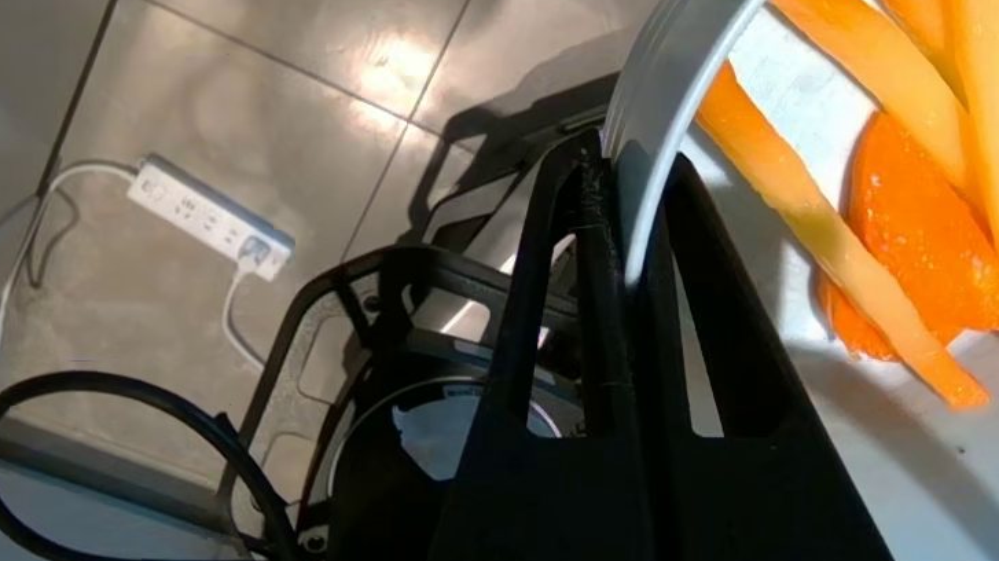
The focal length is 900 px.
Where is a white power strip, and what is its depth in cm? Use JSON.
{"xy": [168, 191], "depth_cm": 111.1}
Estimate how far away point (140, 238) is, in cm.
115.9
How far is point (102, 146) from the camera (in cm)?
111.3
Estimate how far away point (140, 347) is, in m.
1.214
